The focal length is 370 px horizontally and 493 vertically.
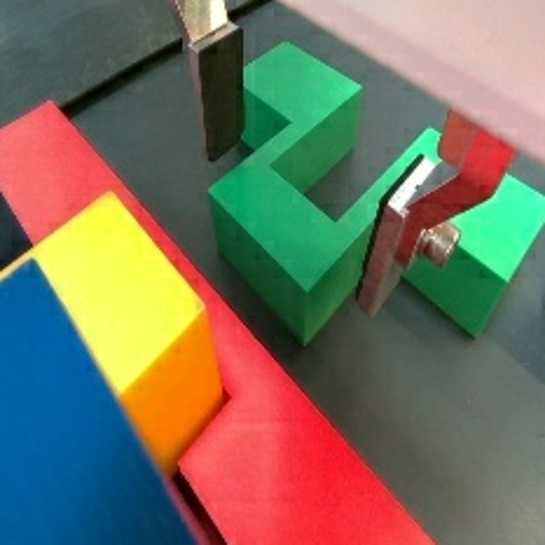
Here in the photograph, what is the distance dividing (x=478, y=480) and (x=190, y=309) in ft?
0.39

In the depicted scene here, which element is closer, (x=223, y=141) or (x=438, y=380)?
(x=438, y=380)

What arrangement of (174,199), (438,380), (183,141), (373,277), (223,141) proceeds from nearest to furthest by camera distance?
(373,277) < (438,380) < (223,141) < (174,199) < (183,141)

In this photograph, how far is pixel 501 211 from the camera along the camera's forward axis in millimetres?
152

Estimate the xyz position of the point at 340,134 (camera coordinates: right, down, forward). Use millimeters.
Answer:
(38, -58, 207)

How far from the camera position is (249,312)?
0.17m

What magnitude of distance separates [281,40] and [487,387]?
0.24 m

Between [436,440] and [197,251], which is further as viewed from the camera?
[197,251]

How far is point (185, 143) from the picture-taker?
23.0 centimetres

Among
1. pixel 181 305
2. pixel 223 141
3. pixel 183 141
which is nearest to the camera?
pixel 181 305

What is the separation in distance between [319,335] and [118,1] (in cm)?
23.3

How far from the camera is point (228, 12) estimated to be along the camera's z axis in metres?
0.30

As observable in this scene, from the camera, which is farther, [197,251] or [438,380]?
[197,251]

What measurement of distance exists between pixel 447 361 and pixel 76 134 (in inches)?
6.57

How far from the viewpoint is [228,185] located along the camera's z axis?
164 mm

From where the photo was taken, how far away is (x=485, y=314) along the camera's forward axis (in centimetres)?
14.8

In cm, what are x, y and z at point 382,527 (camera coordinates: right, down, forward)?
(2.3, 4.0, 7.5)

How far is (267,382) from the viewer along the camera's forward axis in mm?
92

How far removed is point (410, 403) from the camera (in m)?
0.14

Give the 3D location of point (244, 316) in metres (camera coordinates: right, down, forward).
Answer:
(-0.013, 0.015, 0.166)

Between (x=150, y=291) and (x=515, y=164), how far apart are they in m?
0.22

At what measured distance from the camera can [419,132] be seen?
230 millimetres
